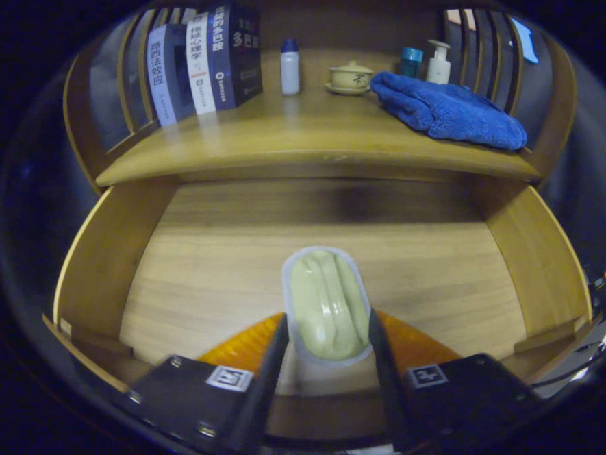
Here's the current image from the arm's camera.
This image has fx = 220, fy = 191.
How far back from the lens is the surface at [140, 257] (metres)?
About 0.246 meters
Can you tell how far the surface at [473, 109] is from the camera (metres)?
About 0.156 meters
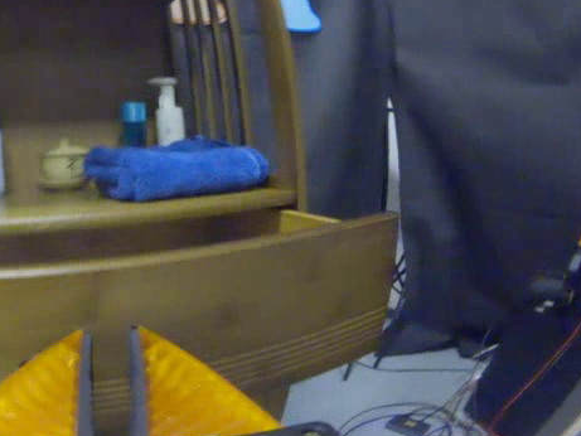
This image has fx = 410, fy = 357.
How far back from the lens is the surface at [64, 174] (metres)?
About 0.499 meters
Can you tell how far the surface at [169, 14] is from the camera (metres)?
About 0.639 meters
